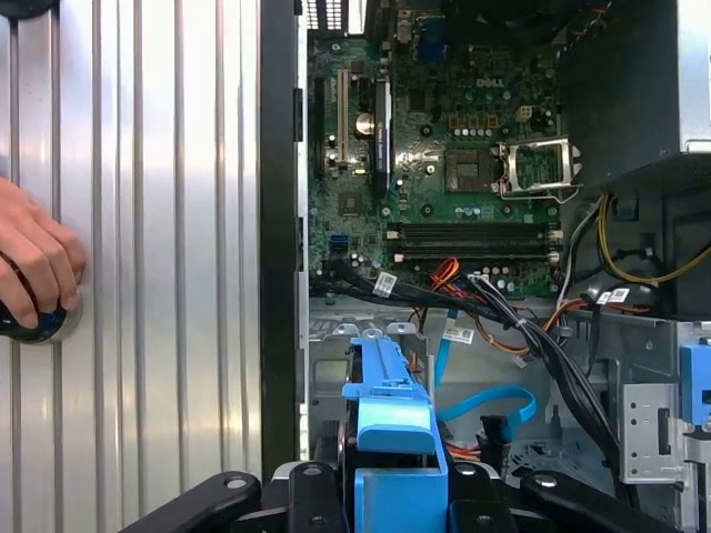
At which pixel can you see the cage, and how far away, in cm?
(334, 368), 42.0 cm

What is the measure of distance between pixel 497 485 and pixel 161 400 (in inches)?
15.15

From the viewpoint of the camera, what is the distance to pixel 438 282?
1.138ft

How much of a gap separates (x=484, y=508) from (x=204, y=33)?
1.546 ft

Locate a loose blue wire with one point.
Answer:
[526, 409]

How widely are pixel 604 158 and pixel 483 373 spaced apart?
218mm

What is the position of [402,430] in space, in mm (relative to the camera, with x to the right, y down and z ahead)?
(12, 39, 107)

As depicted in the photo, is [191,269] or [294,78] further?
[191,269]

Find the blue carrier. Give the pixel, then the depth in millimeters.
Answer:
(389,426), 108 millimeters

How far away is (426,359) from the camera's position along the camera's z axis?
0.907 feet

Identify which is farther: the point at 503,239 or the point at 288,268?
the point at 503,239

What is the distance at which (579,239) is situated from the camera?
40.8 cm

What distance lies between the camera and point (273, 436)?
0.247 meters

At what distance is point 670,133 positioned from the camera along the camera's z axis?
0.282 m

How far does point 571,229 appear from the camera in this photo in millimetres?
420

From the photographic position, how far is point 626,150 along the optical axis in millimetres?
326

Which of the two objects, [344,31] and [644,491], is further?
[344,31]

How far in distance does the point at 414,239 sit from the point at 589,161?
0.161 meters

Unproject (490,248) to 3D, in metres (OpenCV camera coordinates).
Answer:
(0.125, -0.021, 0.402)

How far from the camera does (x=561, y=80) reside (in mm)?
415
